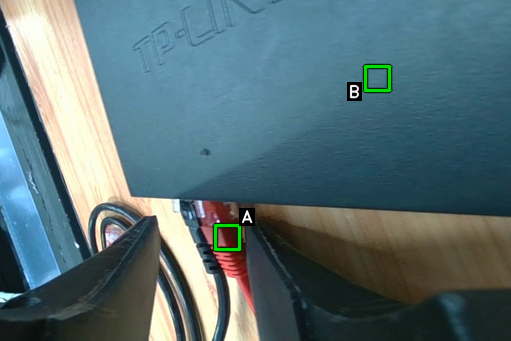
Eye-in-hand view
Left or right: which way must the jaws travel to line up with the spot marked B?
Right for the spot marked B.
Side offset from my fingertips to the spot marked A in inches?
Probably 0.3 in to the right.
